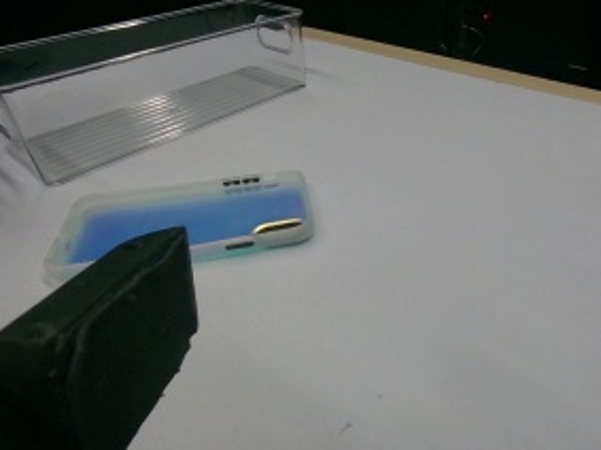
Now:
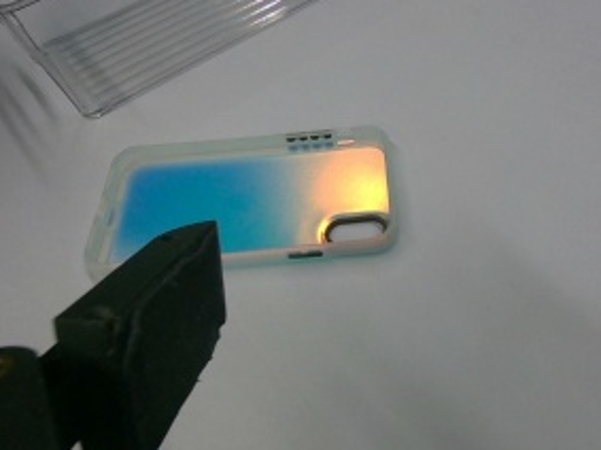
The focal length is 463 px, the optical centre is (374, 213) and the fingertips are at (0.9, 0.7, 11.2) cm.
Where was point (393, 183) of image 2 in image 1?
[310, 203]
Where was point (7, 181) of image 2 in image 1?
out of view
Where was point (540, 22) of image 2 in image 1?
[414, 115]
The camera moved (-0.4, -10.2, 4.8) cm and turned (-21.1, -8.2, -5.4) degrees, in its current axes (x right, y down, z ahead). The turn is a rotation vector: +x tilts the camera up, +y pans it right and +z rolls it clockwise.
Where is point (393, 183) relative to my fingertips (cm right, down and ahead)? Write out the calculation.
In image 1: (310, 203)
Lens distortion: small
Corrected for the turn = (310, 203) rotated by (21.1, 8.2, 5.4) degrees = (385, 20)
Shift in y = 20 - 183 = -163 px
Pixels from centre = 20 - 213 = -193 px
Depth = (focal length · move down - pixels from centre · move ahead) / shift = (463 · (-10.2) - (-193) · 4.8) / (-163) = (-4722.6 - (-926.4)) / (-163) = -3796.2 / (-163) = 23.3 cm
Right of the camera = (x - centre x) · depth / focal length = (393 - 374) · 23.3 / 463 = 1.0 cm
Down from the camera = (y - centre y) · depth / focal length = (183 - 213) · 23.3 / 463 = -1.5 cm
From the fingertips = (right, down, depth) - fingertips = (1.0, -1.5, 23.3) - (0.9, 0.7, 11.2) = (0.1, -2.2, 12.1) cm
Between the fingers? no
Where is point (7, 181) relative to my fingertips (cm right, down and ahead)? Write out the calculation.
In image 1: out of view, so can't triangulate
Depth by eye ≈ 25.0 cm
Right of the camera ≈ -20.1 cm
Down from the camera ≈ -1.8 cm
From the fingertips = (right, down, depth) - fingertips = (-20.1, -1.8, 25.0) - (0.9, 0.7, 11.2) = (-21.0, -2.5, 13.8) cm
Between the fingers? no
